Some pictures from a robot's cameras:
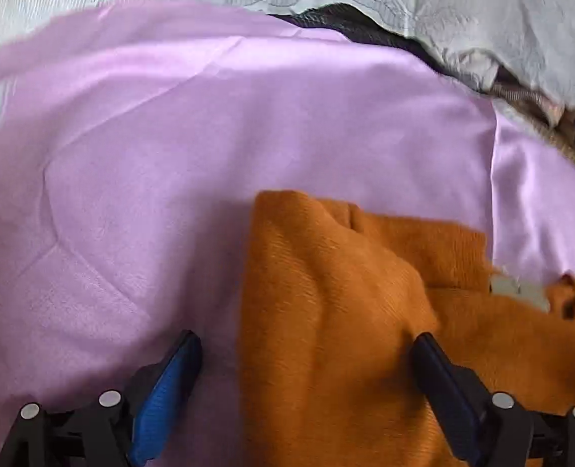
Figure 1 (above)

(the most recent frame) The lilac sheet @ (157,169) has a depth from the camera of 13.9 cm.
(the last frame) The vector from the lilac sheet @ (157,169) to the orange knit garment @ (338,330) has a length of 11.2 cm.
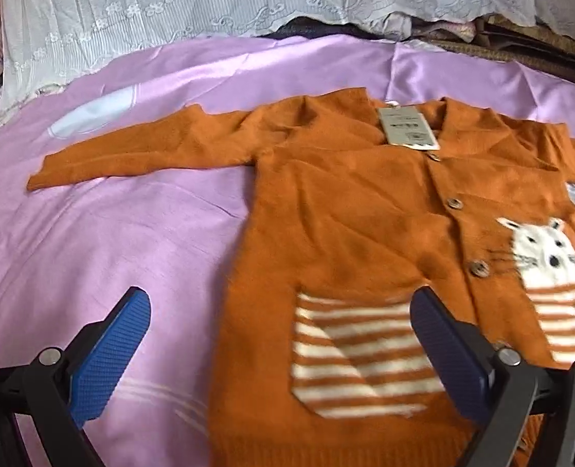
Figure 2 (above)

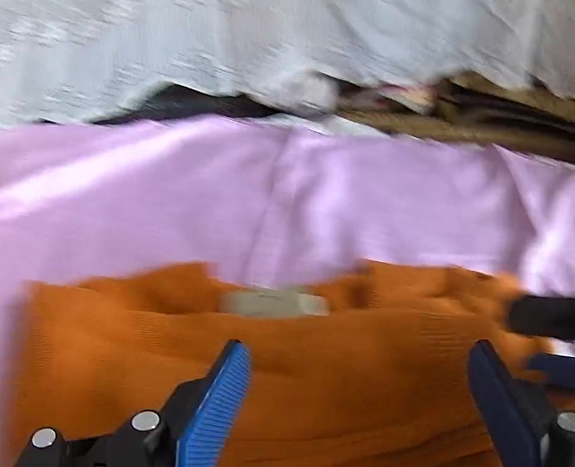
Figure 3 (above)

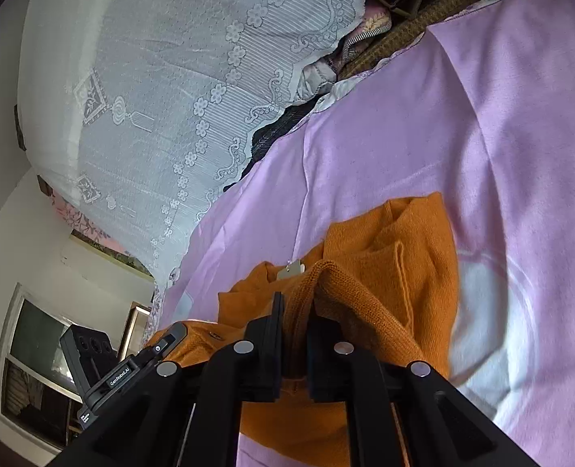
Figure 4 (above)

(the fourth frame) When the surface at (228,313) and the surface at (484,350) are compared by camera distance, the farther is the surface at (228,313).
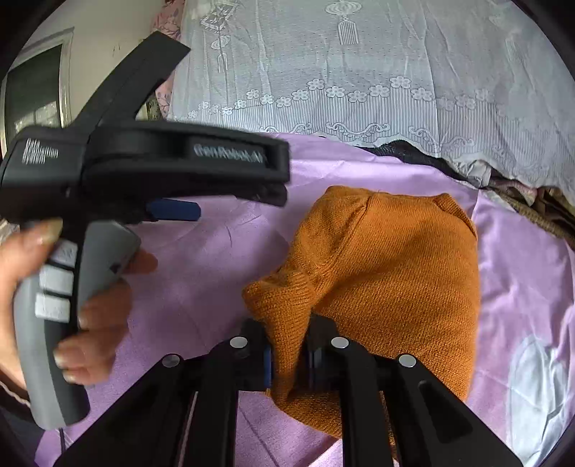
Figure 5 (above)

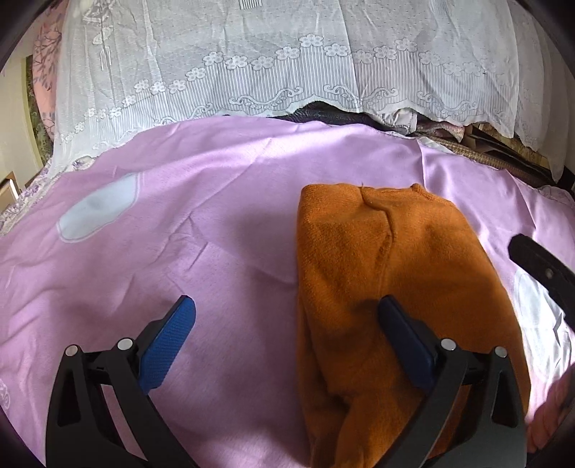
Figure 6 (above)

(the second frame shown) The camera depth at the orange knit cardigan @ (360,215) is 23.1 cm.
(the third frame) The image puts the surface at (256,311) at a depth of 20.9 cm.
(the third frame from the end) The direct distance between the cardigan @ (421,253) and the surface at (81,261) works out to 209.7 cm.
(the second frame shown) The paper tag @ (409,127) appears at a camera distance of 30.7 cm.
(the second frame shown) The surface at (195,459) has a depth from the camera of 12.8 cm.
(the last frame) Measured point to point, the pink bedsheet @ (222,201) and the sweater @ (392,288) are 17.3 cm apart.
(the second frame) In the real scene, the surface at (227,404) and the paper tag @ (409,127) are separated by 30.4 cm, point to point.
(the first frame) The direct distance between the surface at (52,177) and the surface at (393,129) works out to 22.6 cm.
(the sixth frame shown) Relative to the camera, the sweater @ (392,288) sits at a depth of 10.4 cm.
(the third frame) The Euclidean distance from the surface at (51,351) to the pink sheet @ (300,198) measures 23.7 cm.
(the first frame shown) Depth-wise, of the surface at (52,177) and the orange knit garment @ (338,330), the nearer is the orange knit garment @ (338,330).
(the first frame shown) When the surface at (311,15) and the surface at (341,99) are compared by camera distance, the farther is the surface at (311,15).
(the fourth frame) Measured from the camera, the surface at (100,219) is 92.9 cm away.
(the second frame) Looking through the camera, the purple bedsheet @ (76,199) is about 27.3 cm away.
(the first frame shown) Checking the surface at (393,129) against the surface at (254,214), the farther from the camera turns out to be the surface at (393,129).
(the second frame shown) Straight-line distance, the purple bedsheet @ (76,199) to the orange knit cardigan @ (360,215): 27.6 cm.
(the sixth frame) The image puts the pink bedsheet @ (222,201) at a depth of 21.4 cm.
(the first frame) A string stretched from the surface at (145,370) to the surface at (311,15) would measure 47.4 cm.
